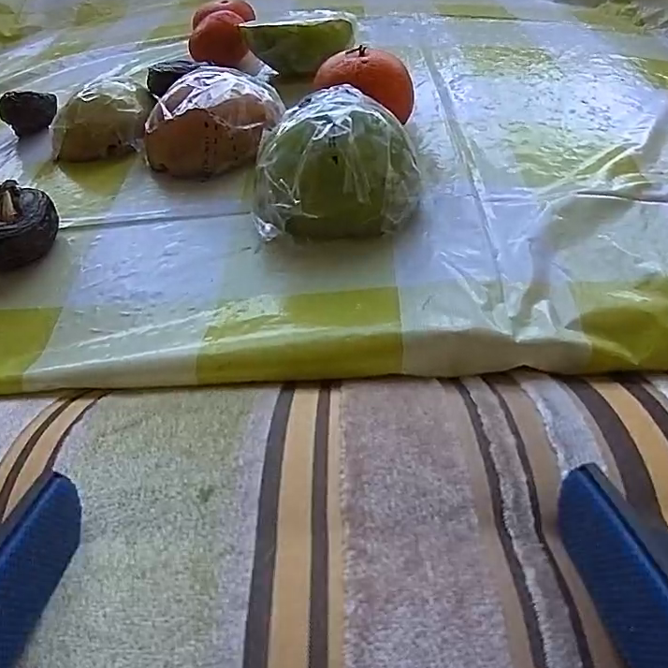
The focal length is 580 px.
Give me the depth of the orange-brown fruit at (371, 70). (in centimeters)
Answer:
22.4
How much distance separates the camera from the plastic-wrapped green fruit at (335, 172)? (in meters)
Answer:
0.185
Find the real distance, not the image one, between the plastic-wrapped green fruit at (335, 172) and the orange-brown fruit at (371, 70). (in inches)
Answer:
2.7
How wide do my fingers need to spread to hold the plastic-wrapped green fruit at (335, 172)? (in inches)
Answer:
2.2
